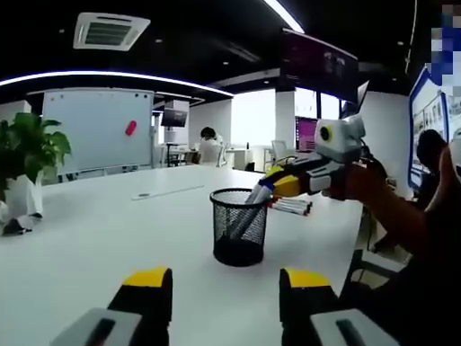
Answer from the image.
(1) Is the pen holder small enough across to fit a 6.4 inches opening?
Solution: yes
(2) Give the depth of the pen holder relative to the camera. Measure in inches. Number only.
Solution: 9.8
